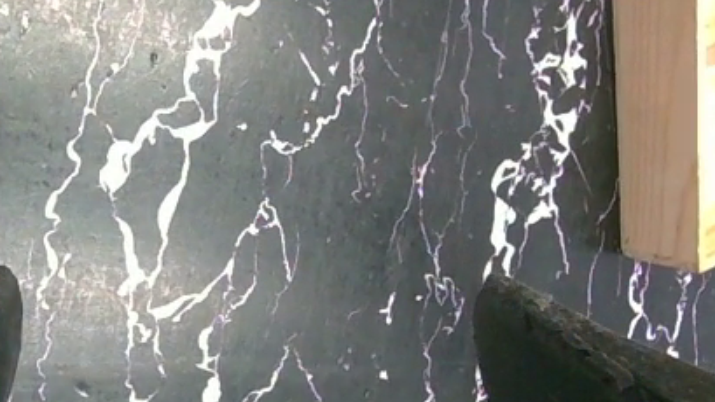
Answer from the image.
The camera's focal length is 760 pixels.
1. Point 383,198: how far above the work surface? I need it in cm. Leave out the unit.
0.0
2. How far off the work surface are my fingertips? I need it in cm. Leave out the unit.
15.6
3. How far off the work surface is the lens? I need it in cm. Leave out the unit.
28.2
